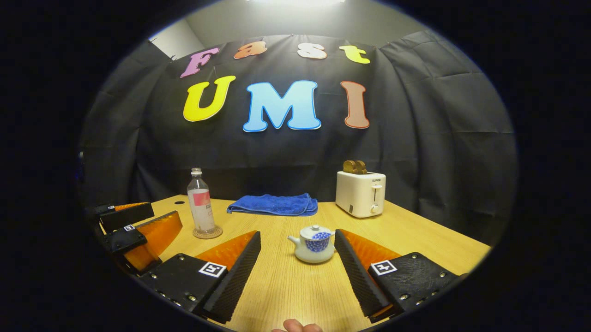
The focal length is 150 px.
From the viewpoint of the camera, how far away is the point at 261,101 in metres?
0.62

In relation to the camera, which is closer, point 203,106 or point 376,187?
point 376,187

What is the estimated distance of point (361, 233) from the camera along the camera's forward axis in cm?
35.0

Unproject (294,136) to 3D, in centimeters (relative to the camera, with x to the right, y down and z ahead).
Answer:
(-0.8, -16.8, 64.4)

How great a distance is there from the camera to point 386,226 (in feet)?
1.19

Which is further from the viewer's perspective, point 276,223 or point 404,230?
point 276,223

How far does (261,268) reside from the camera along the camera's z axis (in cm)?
21.8

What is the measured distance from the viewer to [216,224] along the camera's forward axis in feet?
1.32

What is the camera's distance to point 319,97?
640 millimetres

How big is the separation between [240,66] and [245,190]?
81.1cm

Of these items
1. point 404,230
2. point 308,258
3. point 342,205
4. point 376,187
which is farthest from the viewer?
point 342,205

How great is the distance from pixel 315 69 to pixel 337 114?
341 mm

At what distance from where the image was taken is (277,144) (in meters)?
0.64

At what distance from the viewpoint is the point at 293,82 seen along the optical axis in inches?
24.82

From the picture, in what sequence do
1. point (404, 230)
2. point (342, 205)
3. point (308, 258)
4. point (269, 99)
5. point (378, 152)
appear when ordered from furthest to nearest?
point (378, 152), point (269, 99), point (342, 205), point (404, 230), point (308, 258)

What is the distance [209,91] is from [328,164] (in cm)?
78.5

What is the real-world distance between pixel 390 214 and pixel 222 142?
802mm

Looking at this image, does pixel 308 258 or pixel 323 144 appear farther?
pixel 323 144

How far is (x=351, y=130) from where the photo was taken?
66.6 cm

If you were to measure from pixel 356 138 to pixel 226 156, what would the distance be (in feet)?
2.07

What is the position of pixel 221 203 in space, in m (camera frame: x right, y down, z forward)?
(-0.359, 0.183, 0.632)

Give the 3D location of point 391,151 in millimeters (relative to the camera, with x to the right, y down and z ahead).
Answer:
(505, -107, 657)

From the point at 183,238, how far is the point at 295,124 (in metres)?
0.66
